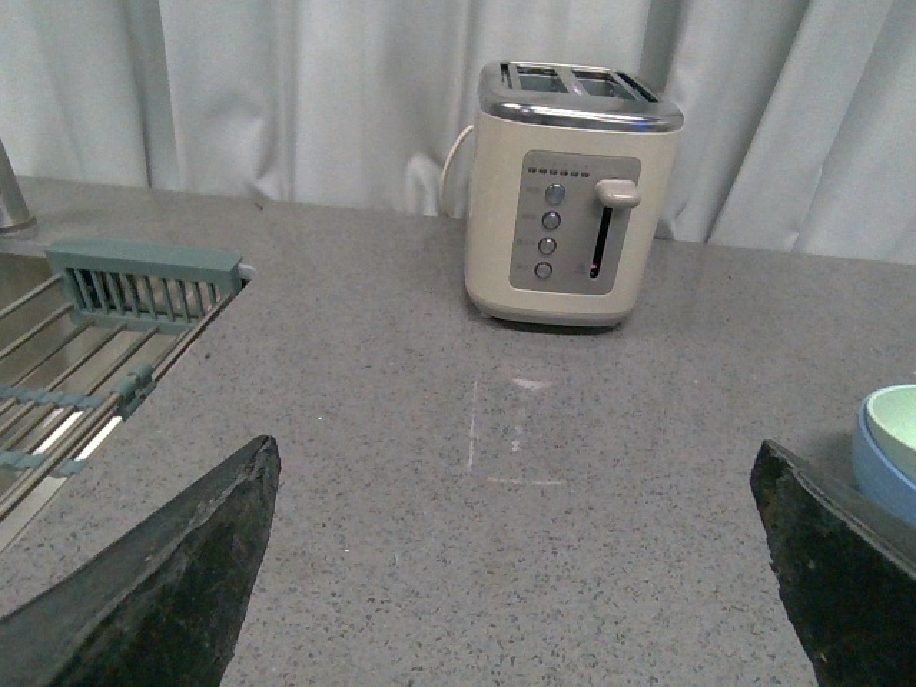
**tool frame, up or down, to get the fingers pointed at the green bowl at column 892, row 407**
down

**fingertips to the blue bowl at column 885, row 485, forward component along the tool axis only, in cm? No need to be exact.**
15 cm

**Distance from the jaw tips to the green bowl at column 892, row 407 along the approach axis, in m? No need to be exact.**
0.22 m

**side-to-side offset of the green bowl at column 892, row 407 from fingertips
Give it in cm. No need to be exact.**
right by 27 cm

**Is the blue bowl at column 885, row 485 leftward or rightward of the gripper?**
right

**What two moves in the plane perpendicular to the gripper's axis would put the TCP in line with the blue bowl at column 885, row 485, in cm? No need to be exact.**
right by 22 cm; down by 15 cm

